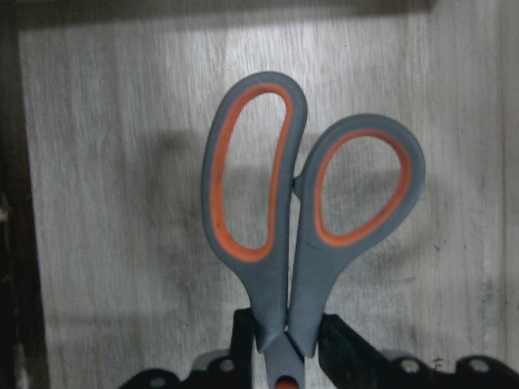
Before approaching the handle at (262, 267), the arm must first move 0.4 in to the left and 1.2 in up.
